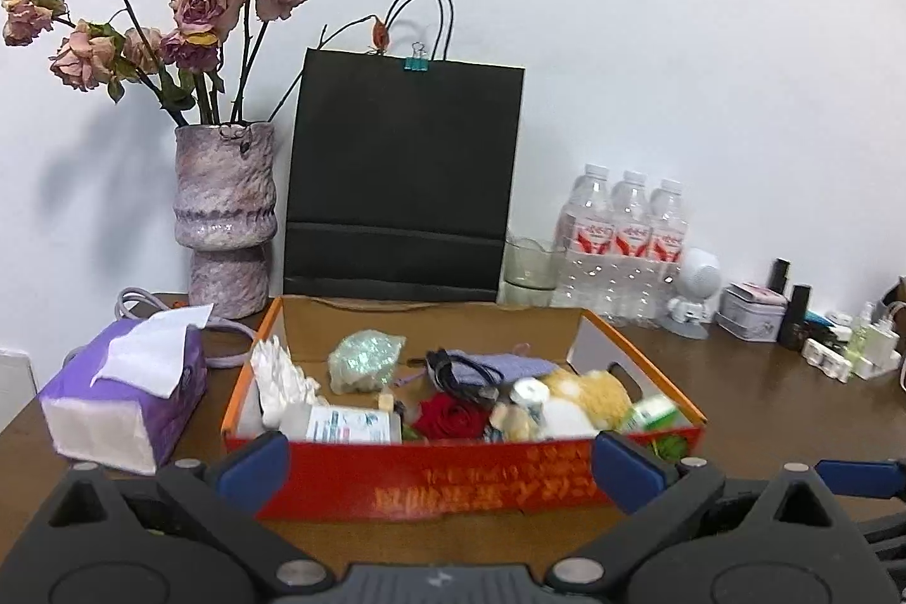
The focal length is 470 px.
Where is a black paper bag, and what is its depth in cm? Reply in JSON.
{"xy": [400, 177], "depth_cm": 51.5}
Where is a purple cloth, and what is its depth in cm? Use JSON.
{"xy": [507, 364], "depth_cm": 38.7}
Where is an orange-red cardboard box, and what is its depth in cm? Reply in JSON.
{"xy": [476, 485], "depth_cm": 28.5}
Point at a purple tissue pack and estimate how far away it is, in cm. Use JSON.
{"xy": [127, 393], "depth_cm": 26.7}
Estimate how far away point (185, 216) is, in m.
0.49
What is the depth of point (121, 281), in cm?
62.8
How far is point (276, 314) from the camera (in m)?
0.42
